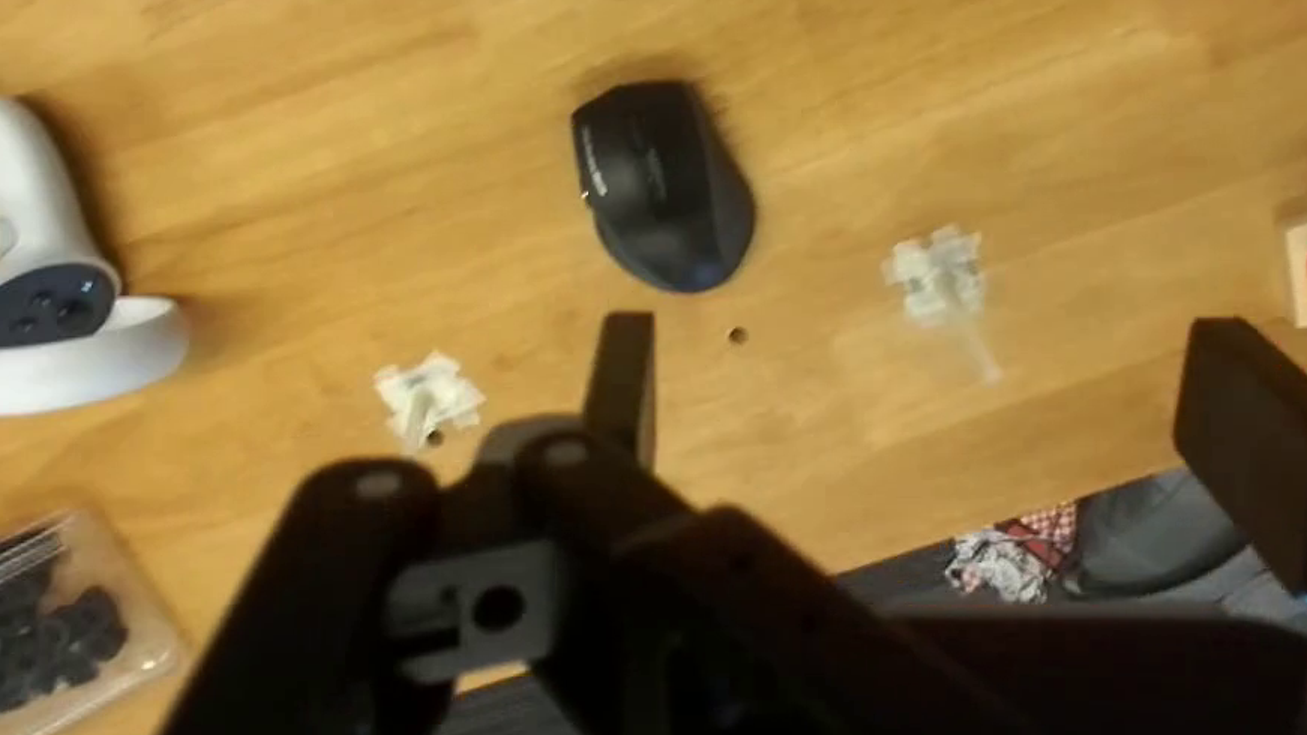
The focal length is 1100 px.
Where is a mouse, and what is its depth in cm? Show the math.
Position in the image: (664, 188)
Edge pixels: (612, 87), (713, 288)
Size in pixels = sqrt((713 - 612)^2 + (288 - 87)^2) = 225 px
Real size ≈ 9.9 cm
Distance from the camera = focal length * real size / size in pixels = 1100 * 9.9 / 225 = 48.4 cm
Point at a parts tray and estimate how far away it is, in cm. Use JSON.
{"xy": [146, 635], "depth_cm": 56.9}
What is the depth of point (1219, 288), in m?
0.53
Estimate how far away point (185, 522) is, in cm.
55.9
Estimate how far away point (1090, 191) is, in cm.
50.7
